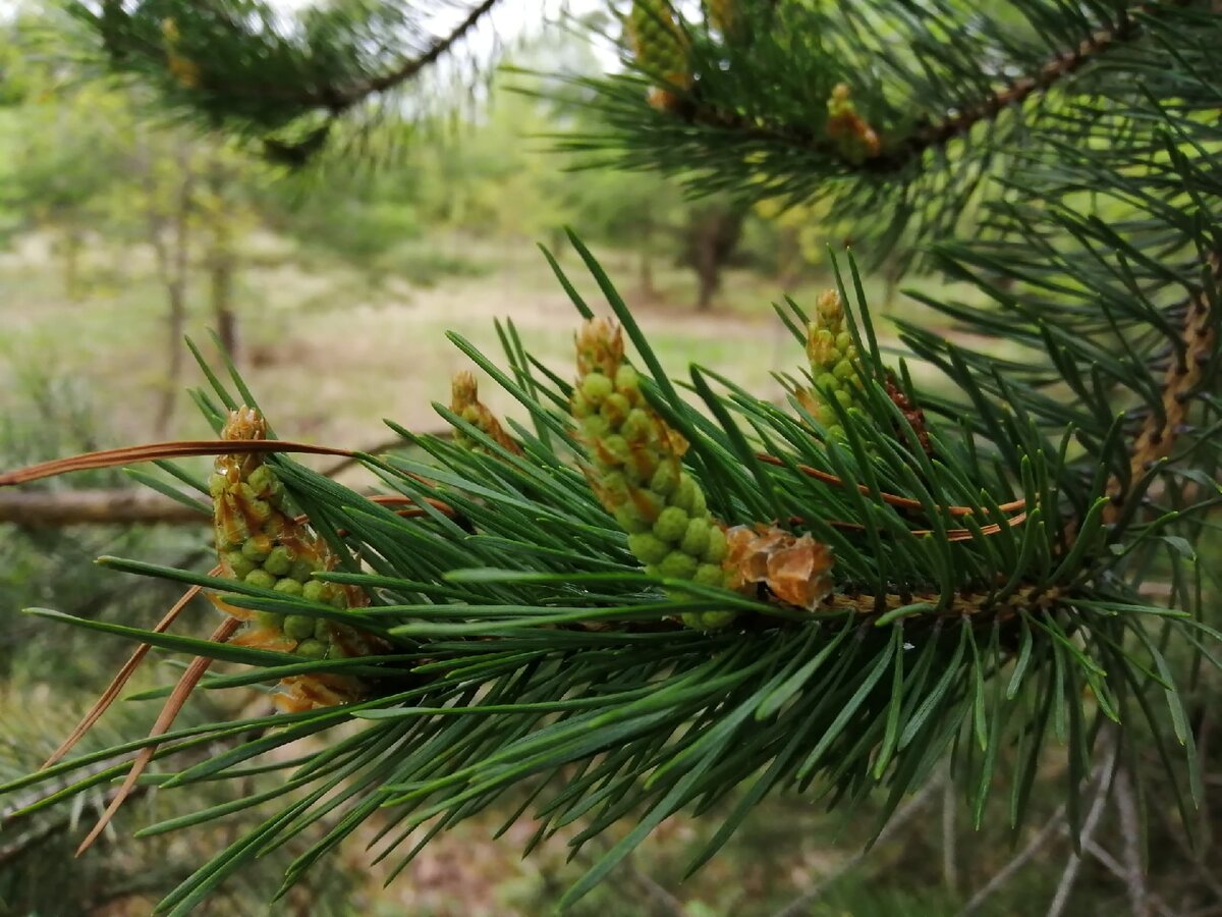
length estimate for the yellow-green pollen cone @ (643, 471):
3.6 cm.
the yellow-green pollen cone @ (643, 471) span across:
1.1 cm.
